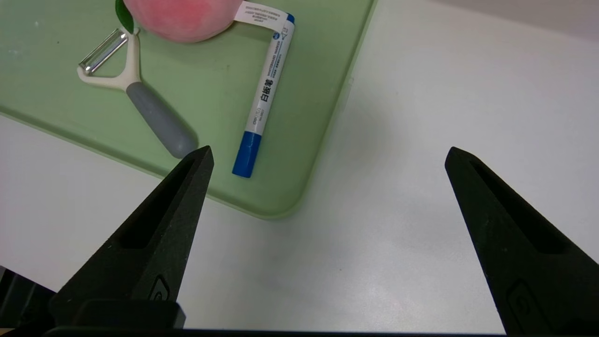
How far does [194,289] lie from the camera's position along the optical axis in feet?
0.89

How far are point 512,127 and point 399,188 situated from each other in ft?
0.34

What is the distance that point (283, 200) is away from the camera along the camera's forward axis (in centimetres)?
26.4

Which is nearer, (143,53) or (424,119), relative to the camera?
(424,119)

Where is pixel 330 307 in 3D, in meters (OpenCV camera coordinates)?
(0.024, 0.115, 0.254)

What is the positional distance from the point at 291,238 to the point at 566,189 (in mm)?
223

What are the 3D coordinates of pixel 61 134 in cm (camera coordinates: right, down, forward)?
(-23.7, -3.5, 29.6)

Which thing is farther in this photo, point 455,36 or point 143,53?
point 143,53

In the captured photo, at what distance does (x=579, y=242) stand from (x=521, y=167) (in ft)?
0.23

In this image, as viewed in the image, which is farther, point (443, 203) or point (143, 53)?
point (143, 53)

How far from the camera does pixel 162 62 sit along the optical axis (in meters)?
0.29

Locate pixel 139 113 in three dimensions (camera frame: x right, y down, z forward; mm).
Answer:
(-154, -54, 286)

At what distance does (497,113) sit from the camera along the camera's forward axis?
248 mm

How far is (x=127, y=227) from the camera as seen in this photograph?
0.08 meters

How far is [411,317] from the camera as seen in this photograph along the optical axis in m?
0.25

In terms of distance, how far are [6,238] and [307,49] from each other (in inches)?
13.67

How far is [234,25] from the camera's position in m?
0.28

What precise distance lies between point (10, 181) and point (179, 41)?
230 mm

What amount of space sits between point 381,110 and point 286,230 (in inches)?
5.16

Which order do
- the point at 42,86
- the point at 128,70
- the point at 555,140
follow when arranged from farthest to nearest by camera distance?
the point at 42,86
the point at 128,70
the point at 555,140

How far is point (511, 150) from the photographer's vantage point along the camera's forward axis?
245 mm

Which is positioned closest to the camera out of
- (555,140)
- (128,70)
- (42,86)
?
(555,140)

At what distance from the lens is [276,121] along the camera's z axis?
0.882 ft
